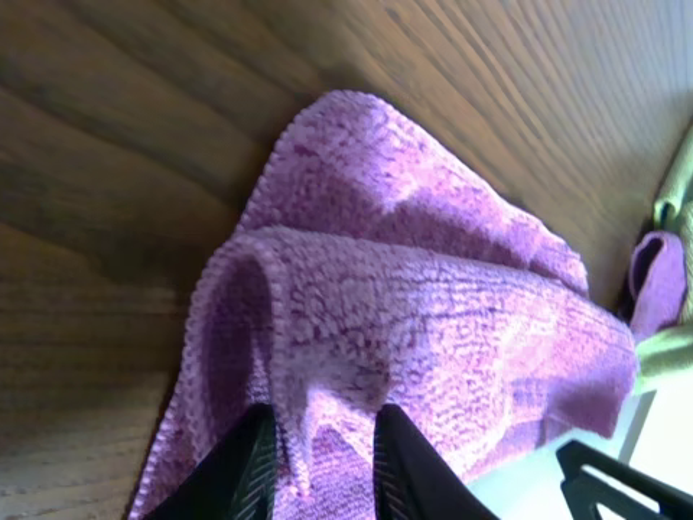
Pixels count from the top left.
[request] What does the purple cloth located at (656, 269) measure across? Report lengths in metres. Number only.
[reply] 0.051
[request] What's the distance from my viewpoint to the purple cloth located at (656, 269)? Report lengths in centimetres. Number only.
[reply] 39.2
